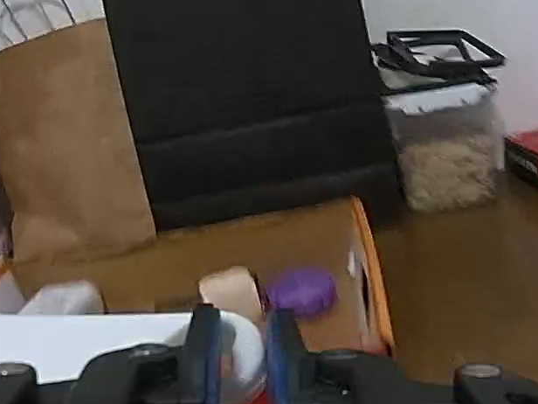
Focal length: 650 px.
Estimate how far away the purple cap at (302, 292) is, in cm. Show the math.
Real size ≈ 5.6 cm
Opposite edges: (265, 292), (335, 292)
Size in pixels = 335 − 265 = 70 px
Distance from the camera = focal length × real size / size in pixels = 650 × 5.6 / 70 = 52.0 cm
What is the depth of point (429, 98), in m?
0.594
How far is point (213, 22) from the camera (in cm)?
61.4
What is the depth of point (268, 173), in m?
0.646
